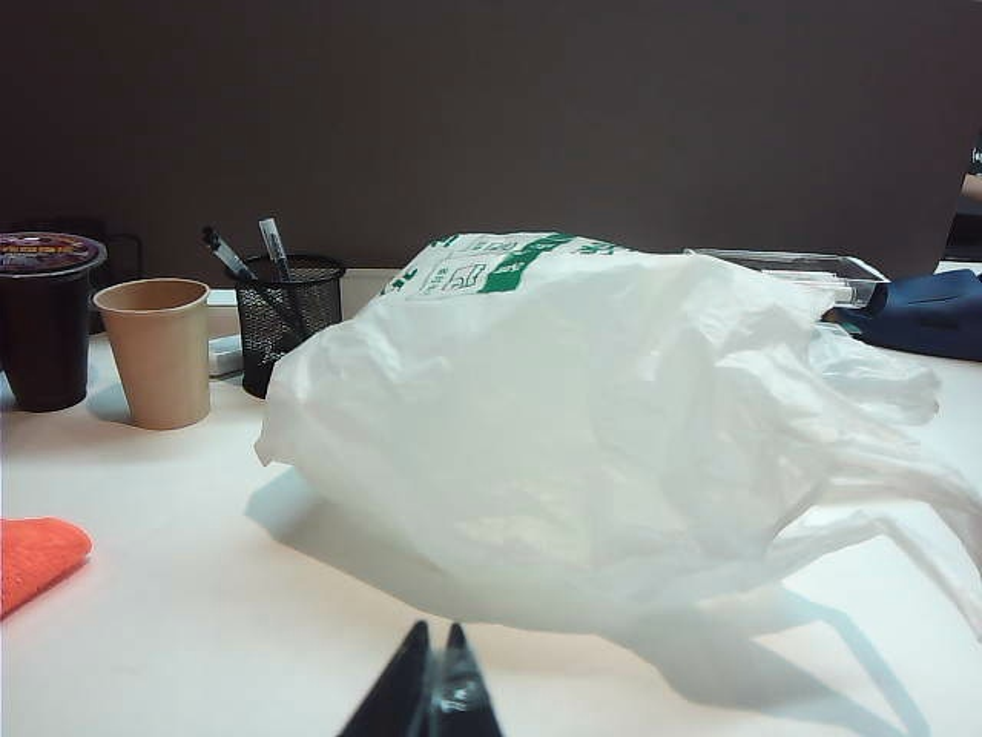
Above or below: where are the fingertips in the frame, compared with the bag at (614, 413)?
below
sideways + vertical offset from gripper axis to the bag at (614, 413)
0.057 metres right and 0.090 metres down
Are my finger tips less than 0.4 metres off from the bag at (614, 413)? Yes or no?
yes
